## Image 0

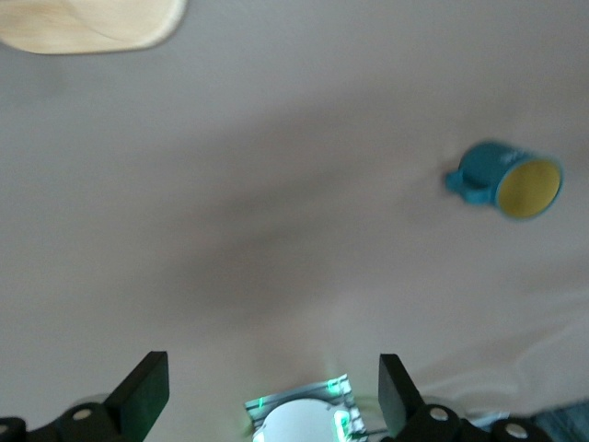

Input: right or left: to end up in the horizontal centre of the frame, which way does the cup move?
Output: Left.
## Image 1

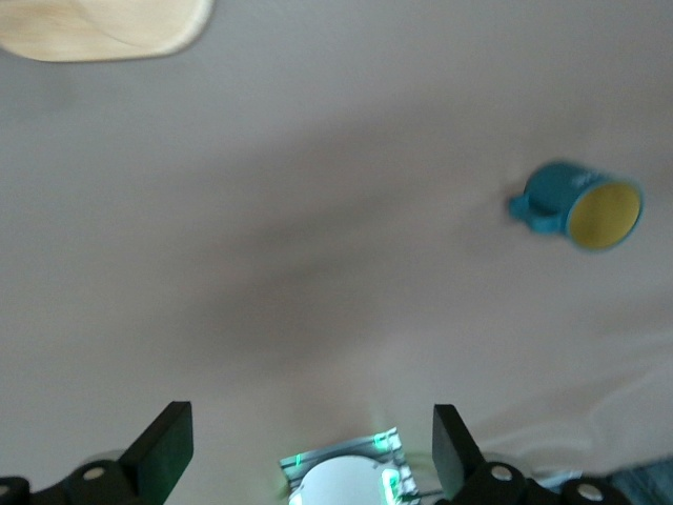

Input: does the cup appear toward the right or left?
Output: Right.
